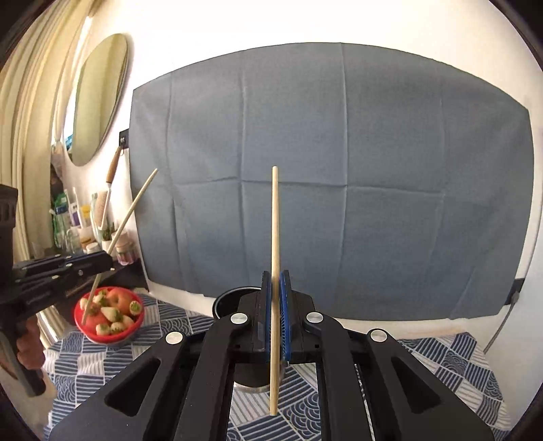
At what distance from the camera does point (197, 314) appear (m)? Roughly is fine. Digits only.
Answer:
0.46
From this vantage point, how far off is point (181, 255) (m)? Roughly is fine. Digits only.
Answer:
0.52
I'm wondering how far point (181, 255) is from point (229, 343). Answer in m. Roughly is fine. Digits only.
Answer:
0.51
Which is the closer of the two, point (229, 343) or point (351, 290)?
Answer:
point (229, 343)
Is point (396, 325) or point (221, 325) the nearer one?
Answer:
point (221, 325)
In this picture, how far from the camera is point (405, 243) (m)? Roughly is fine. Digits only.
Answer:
0.35
